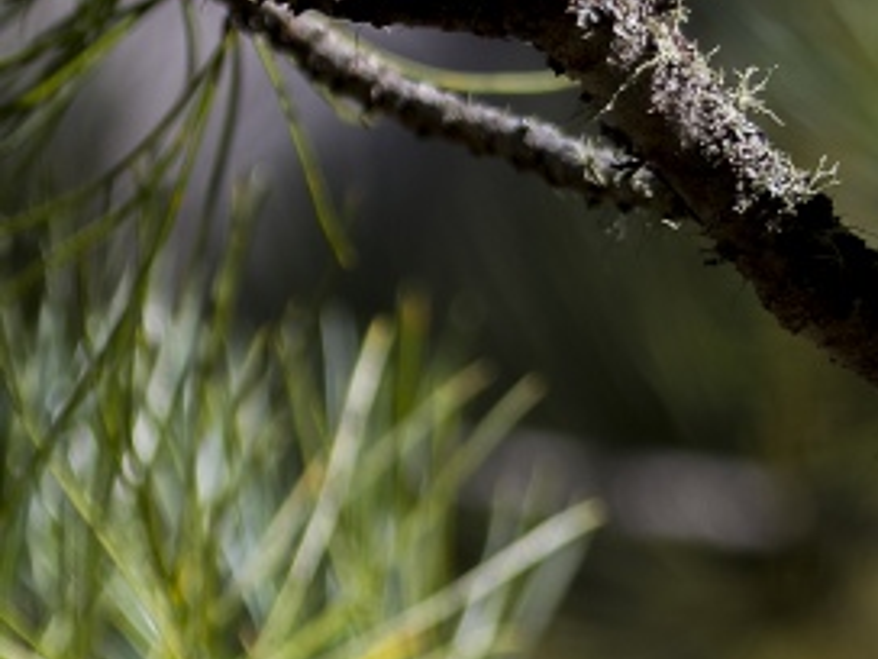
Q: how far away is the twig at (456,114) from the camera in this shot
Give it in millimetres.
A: 334 mm
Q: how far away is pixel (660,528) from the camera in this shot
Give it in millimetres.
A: 474 mm
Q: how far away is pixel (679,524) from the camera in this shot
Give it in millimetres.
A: 476 mm
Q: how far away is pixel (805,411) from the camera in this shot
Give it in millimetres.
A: 471 mm
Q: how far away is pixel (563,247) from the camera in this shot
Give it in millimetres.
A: 501 mm
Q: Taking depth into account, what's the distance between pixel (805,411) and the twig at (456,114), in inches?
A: 5.9 in
